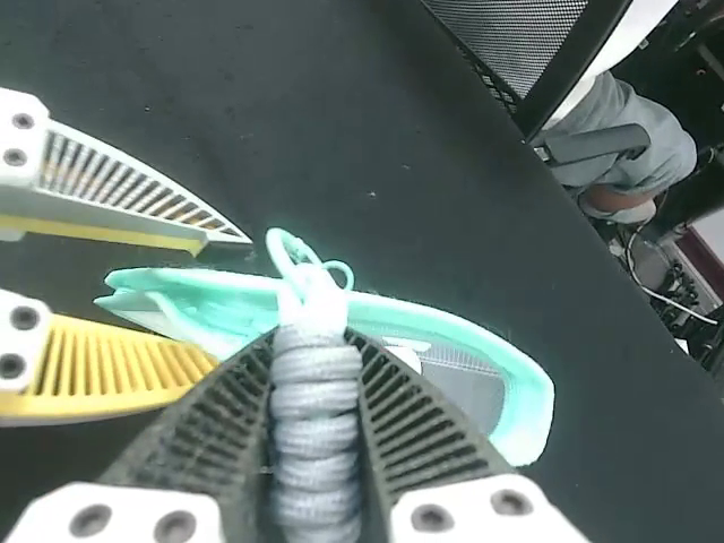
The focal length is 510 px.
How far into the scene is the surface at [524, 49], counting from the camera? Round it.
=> Roughly 60 centimeters from the viewpoint.
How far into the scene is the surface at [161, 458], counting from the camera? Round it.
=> Roughly 8 centimeters from the viewpoint.
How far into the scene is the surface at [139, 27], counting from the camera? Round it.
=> Roughly 38 centimeters from the viewpoint.
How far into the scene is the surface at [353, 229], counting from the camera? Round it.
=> Roughly 38 centimeters from the viewpoint.
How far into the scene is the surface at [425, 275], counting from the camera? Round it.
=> Roughly 39 centimeters from the viewpoint.
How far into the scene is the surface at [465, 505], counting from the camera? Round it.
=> Roughly 7 centimeters from the viewpoint.
